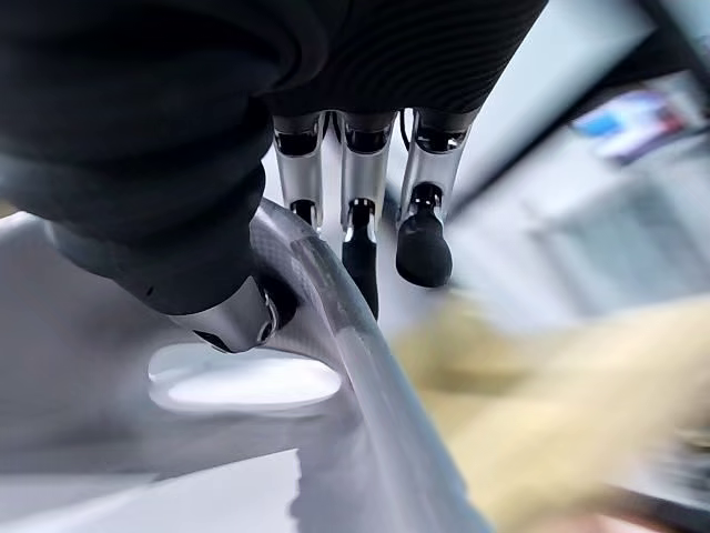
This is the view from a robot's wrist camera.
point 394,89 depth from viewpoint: 7.6 centimetres
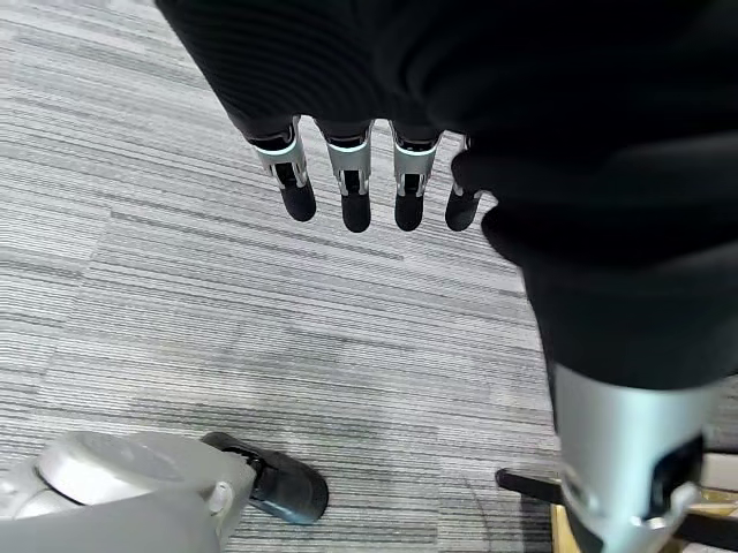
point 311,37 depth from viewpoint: 6.6 centimetres
